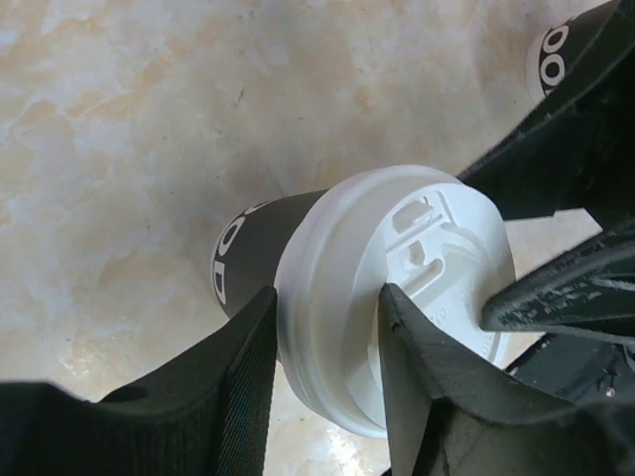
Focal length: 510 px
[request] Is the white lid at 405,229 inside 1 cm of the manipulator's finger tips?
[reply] no
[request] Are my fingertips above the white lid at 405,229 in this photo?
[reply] no
